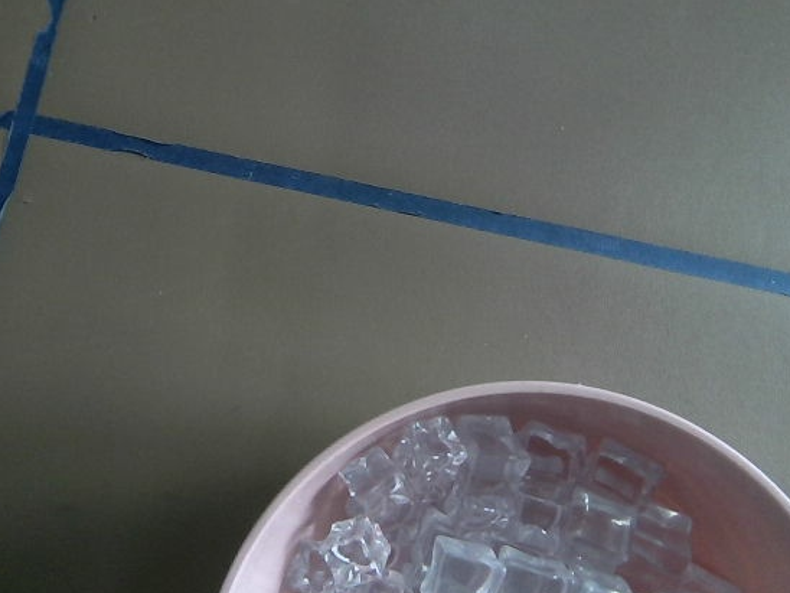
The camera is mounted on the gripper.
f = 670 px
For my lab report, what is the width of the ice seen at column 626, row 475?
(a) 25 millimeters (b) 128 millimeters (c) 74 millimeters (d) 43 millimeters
a
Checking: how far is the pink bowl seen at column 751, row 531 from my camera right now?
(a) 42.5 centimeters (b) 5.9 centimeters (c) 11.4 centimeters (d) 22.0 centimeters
d
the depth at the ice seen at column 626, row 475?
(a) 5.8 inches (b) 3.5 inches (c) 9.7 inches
c
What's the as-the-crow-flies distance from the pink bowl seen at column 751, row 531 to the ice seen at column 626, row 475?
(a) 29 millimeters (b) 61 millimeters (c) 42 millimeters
c
